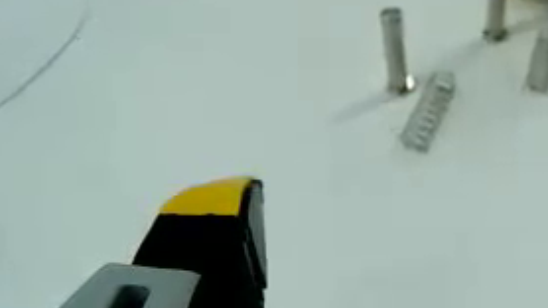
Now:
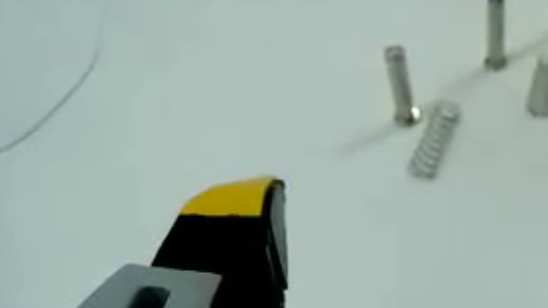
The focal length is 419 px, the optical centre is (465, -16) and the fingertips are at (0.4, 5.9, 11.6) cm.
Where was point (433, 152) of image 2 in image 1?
[427, 123]
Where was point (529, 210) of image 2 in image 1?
[525, 189]
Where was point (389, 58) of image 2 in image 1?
[384, 22]
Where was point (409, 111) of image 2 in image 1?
[402, 80]
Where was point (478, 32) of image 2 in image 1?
[478, 1]
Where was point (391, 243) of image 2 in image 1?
[380, 219]
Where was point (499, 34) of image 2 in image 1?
[500, 5]
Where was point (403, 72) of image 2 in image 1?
[398, 38]
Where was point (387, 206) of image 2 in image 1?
[379, 178]
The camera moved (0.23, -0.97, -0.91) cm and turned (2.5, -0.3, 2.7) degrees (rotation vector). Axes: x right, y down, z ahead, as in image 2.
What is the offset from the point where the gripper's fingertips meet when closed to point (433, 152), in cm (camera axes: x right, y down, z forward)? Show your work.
In image 1: (427, 123)
Lens distortion: small
With the camera's turn undone = (427, 123) rotated by (-2.5, 0.3, -2.7) degrees = (436, 145)
Parallax in y = 145 − 152 = -7 px, too small to triangulate
Estimated depth ≈ 23.3 cm
Right of the camera ≈ -1.9 cm
Down from the camera ≈ 9.9 cm
Offset = (right, down, depth) − fingertips = (-1.9, 9.9, 23.3) − (0.4, 5.9, 11.6) = (-2.3, 4.0, 11.7) cm
Would closing now pinch that exact spot? no
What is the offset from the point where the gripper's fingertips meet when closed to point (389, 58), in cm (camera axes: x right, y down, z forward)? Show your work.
In image 1: (384, 22)
Lens distortion: too large to triangulate
Estimated depth ≈ 23.2 cm
Right of the camera = (x − centre x) × depth ÷ focal length = (389 − 465) × 23.2 ÷ 419 = -4.2 cm
Down from the camera = (y − centre y) × depth ÷ focal length = (58 − (-16)) × 23.2 ÷ 419 = 4.1 cm
Offset = (right, down, depth) − fingertips = (-4.2, 4.1, 23.2) − (0.4, 5.9, 11.6) = (-4.6, -1.8, 11.6) cm
Would closing now pinch that exact spot? no
